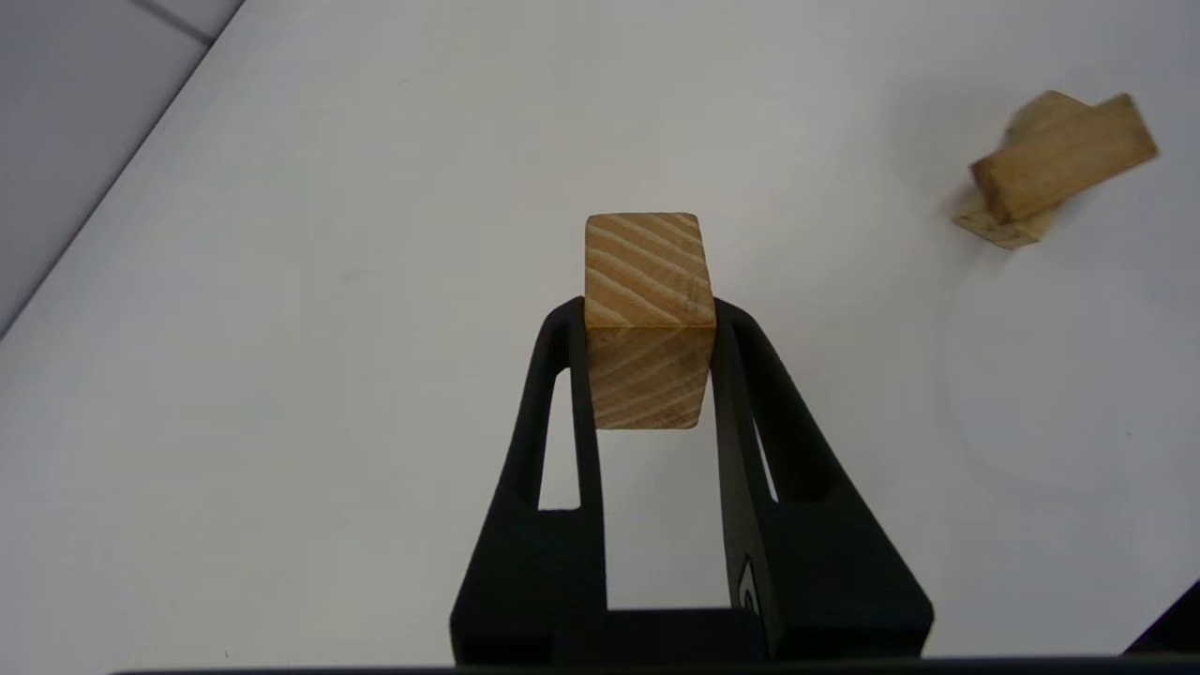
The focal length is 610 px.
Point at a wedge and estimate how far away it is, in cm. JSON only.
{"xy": [643, 282], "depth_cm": 12.3}
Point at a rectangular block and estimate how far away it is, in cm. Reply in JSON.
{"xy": [1064, 155], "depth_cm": 24.3}
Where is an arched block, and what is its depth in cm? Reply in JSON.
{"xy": [1003, 228], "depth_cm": 26.8}
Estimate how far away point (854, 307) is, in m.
0.301
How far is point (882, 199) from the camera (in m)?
0.299
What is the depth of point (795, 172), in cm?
30.5
